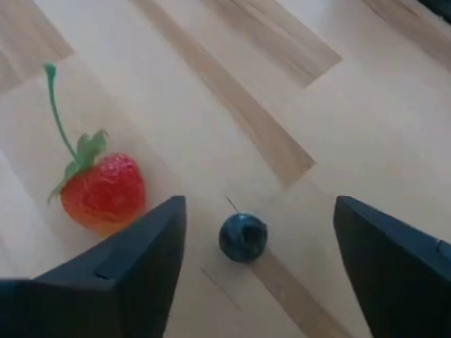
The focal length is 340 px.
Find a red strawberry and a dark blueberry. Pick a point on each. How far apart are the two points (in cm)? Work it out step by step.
Red strawberry: pixel (102, 190), depth ≈ 10.4 cm
Dark blueberry: pixel (241, 237), depth ≈ 10.6 cm
Difference in the image plane ≈ 4.5 cm
Depth difference = 10.6 − 10.4 = 0.2 cm
Distance = √(difference in the image plane² + depth difference²) = √(4.5² + 0.2²) = 4.5 cm
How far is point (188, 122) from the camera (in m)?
0.13
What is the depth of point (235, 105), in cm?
13.5
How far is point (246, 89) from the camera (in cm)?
13.8
